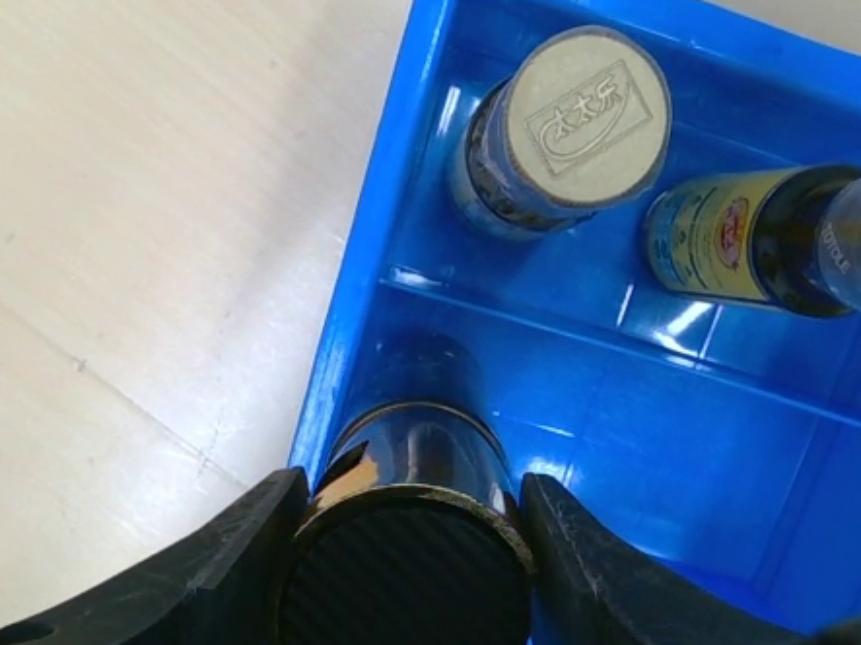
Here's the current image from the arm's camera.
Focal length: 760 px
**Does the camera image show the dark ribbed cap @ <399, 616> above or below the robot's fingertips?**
below

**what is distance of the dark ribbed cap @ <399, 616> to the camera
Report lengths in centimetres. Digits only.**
11.4

